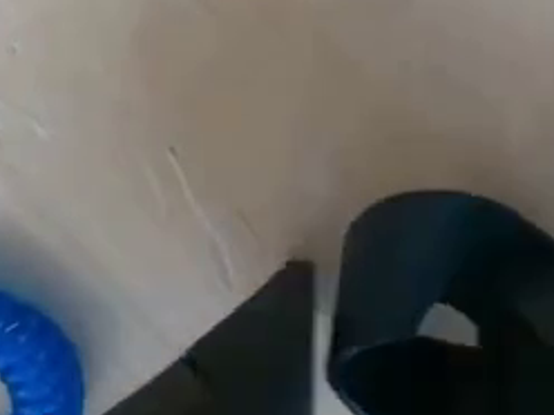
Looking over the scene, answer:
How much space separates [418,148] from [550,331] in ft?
0.096

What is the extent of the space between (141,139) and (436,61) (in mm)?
39

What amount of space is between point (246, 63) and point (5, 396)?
2.52 inches

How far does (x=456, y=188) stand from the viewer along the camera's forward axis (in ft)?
0.319

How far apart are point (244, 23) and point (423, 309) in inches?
1.66

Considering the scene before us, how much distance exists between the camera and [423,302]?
0.091 meters

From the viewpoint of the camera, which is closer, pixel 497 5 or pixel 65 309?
pixel 497 5

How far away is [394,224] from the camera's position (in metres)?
0.096

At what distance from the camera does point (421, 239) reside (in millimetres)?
95

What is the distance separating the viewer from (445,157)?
0.095m

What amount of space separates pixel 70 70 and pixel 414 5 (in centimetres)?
4.4

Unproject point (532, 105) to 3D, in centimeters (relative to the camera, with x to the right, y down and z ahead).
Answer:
(3.4, -1.3, 9.2)

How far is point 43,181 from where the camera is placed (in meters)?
0.099

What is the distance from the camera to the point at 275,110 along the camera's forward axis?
0.094m

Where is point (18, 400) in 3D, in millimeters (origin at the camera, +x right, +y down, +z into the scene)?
(-37, 28, 109)

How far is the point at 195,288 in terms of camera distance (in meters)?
0.106

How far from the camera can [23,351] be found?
0.107 m

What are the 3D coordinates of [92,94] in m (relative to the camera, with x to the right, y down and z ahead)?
(-0.023, -0.014, 0.094)

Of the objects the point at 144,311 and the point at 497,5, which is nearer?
the point at 497,5
